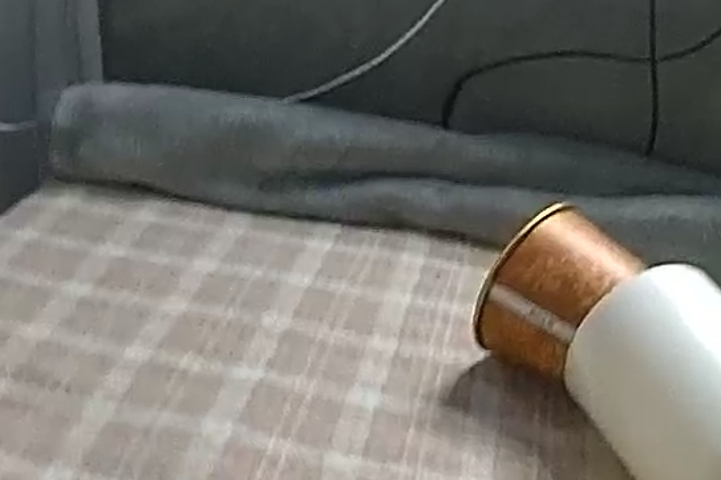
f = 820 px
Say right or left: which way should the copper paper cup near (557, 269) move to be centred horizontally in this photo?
left
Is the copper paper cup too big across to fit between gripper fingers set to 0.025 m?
yes
